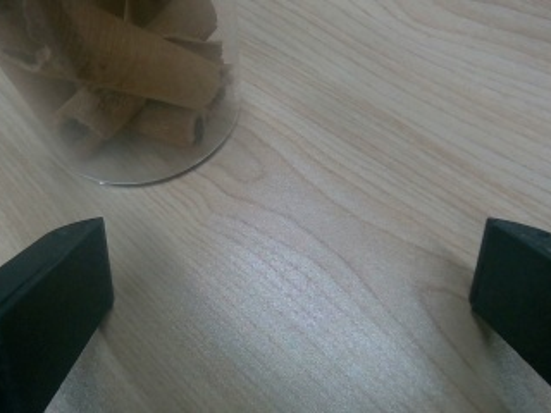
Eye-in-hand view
### From the camera, how far is pixel (x=298, y=100)?
[a] 5.9 cm [b] 12.7 cm [c] 2.7 cm
[b]

### When you look at this picture and think about how far things are from the camera, which would you say is nearer, pixel (x=276, y=40) or pixel (x=472, y=362)?
[a] pixel (x=276, y=40) [b] pixel (x=472, y=362)
[b]

### I want the one farther from the camera, pixel (x=86, y=384) or pixel (x=348, y=66).
[a] pixel (x=348, y=66) [b] pixel (x=86, y=384)
[a]

### Checking: how far is pixel (x=345, y=193) from my camera right now?
[a] 11.1 cm [b] 7.2 cm
[a]

### Find the depth of pixel (x=372, y=191).
[a] 6.1 cm [b] 11.1 cm
[b]

